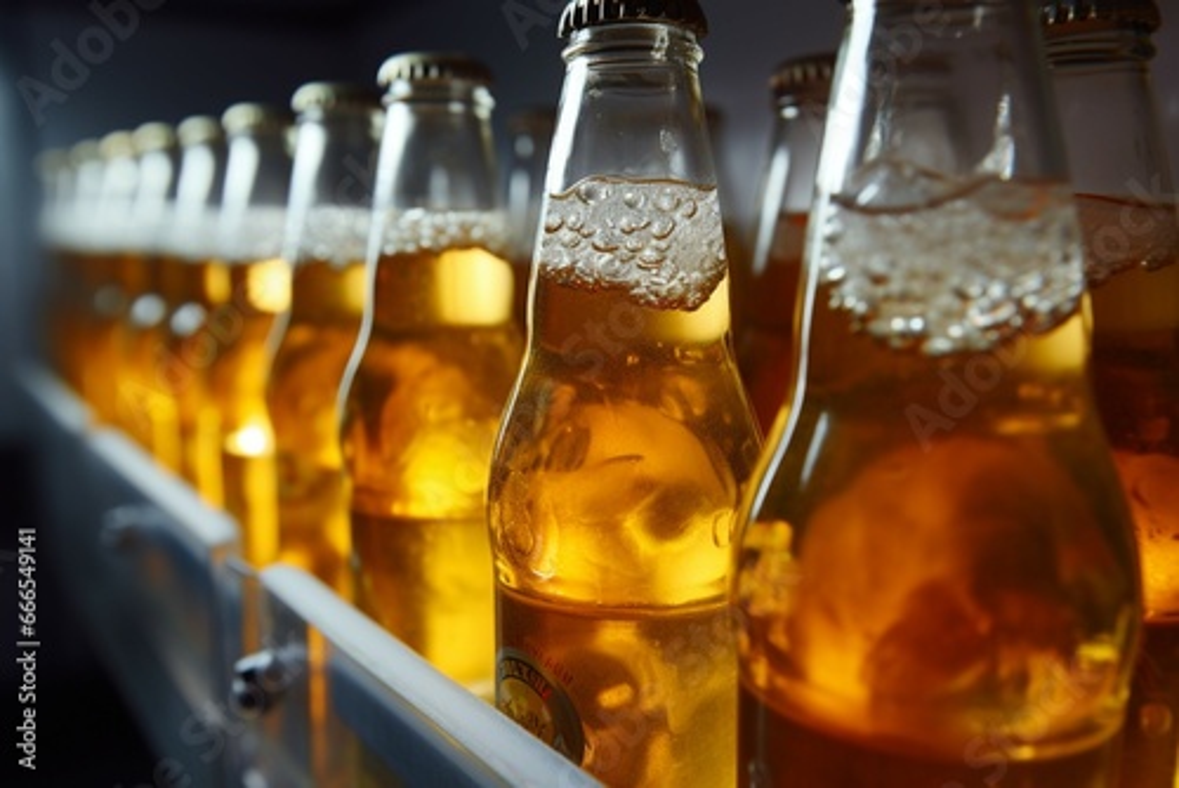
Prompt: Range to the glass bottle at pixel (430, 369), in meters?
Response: I'd say 0.456 m.

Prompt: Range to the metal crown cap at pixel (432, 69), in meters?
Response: I'd say 0.450 m.

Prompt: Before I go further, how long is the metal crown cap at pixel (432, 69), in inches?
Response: Approximately 1.2 in.

